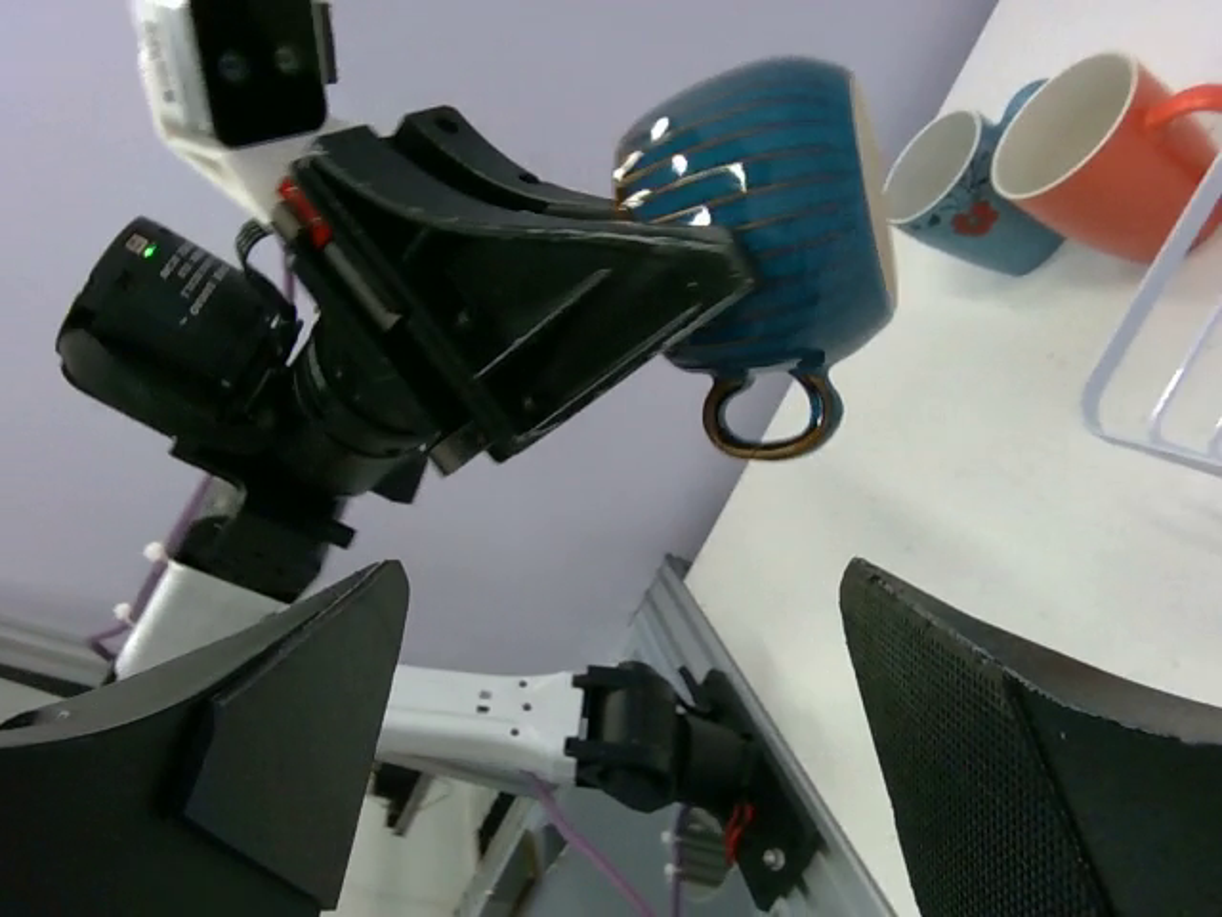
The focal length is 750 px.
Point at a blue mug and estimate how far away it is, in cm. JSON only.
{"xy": [766, 153], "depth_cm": 17.2}
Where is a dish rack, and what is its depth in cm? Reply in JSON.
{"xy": [1177, 430], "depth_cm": 37.9}
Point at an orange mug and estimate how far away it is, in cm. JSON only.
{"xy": [1104, 157], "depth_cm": 36.5}
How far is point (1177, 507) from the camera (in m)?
0.36
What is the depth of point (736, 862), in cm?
52.9
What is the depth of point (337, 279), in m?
0.21
